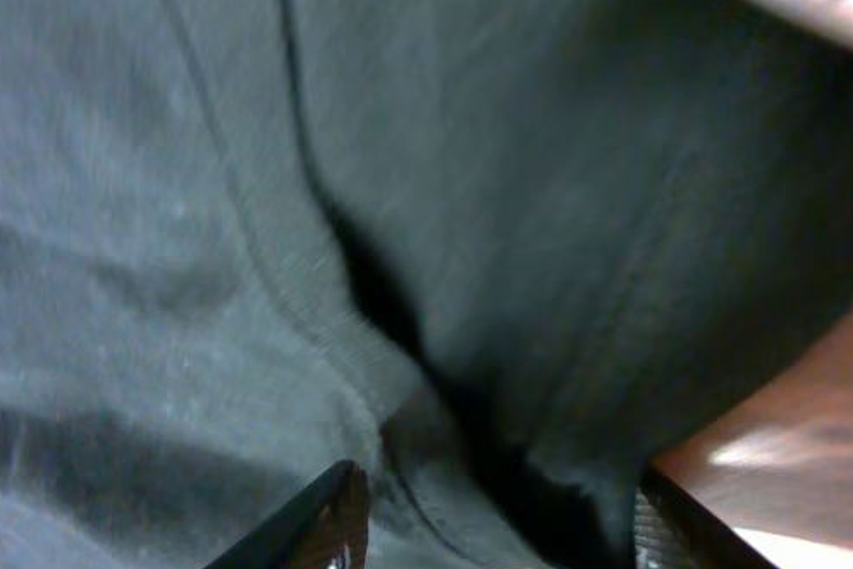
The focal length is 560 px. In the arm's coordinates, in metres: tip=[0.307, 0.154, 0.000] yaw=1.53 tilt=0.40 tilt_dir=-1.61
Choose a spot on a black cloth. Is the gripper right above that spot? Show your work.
Black cloth: at (430, 229)
Where the gripper would land: (509, 461)
Error right in the picture ≈ -0.016 m
Error up in the picture ≈ 0.042 m
Picture right, in the arm's axes = (cos(yaw), sin(yaw)) = (cos(1.53), sin(1.53)) = (0.041, 0.999)
Picture up, in the arm's axes = (-sin(yaw), cos(yaw)) = (-0.999, 0.041)
Move = error right × picture right + error up × picture up = -0.016 × (0.041, 0.999) + 0.042 × (-0.999, 0.041) = (-0.043, -0.014) m
Target = tip + move = (0.307, 0.154) + (-0.043, -0.014) = (0.264, 0.140) m
Length of the move = √((-0.043)² + (-0.014)²) = 0.045 m
Lined up (within 0.02 m)? 0.045 ≥ 0.02, so no
